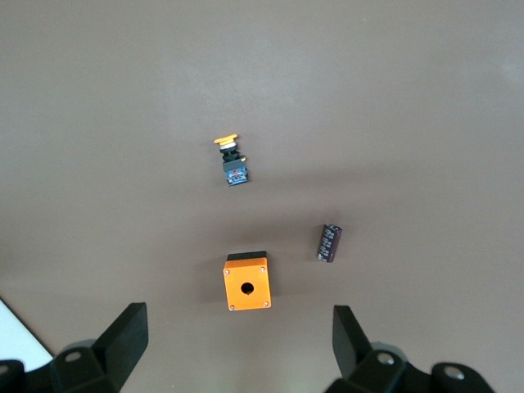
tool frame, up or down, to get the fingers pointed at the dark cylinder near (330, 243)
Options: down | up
down
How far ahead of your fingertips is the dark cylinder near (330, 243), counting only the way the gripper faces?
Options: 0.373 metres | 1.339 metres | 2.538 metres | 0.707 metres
0.373 metres
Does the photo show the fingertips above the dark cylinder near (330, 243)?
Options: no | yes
no
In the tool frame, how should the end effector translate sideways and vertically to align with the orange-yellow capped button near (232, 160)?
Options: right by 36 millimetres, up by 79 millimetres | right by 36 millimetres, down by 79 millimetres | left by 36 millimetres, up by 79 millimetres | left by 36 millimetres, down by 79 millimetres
left by 36 millimetres, up by 79 millimetres
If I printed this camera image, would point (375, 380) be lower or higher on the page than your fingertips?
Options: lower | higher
lower
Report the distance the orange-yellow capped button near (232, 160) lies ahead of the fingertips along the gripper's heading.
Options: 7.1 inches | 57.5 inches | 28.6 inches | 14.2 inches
14.2 inches
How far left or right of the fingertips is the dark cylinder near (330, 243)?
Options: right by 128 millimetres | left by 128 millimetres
right by 128 millimetres
